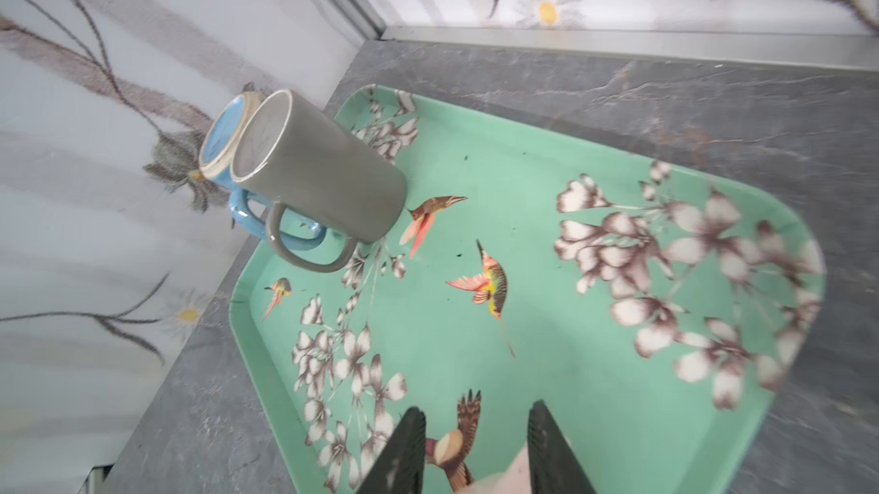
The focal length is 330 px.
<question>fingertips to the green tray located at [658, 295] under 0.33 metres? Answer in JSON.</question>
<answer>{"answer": true}</answer>
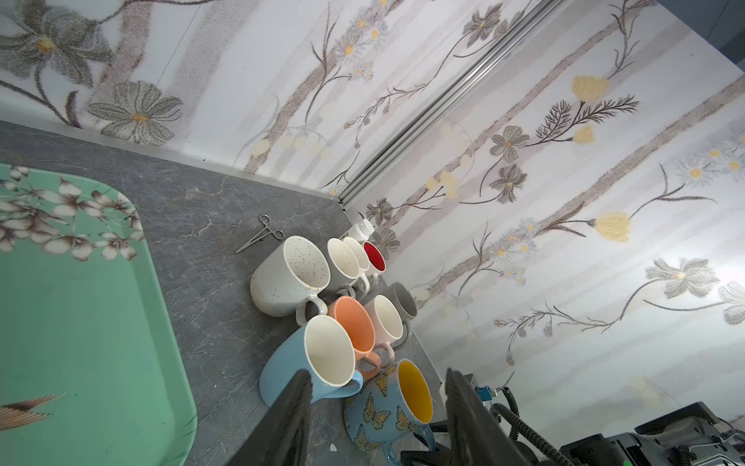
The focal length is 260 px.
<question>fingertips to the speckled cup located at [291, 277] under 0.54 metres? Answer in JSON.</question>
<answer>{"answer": true}</answer>
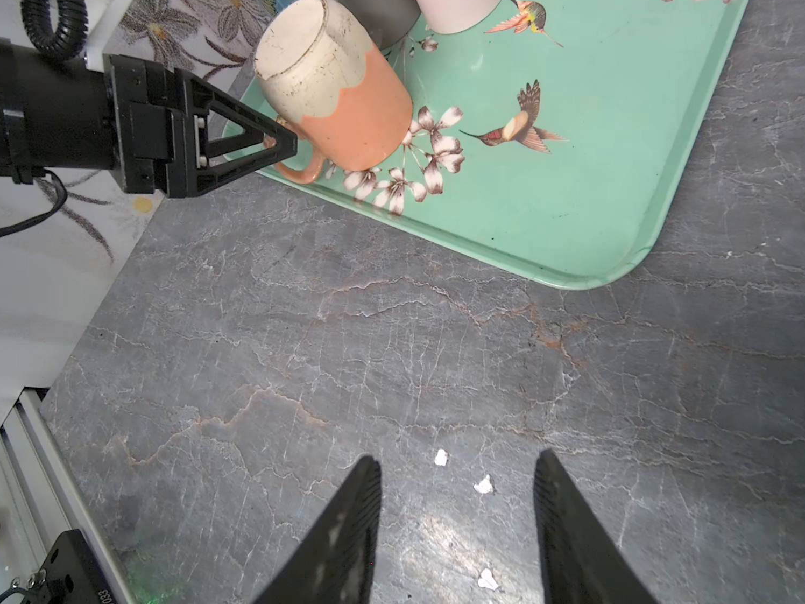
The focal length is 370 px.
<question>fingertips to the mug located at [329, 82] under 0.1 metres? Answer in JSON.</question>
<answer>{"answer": false}</answer>
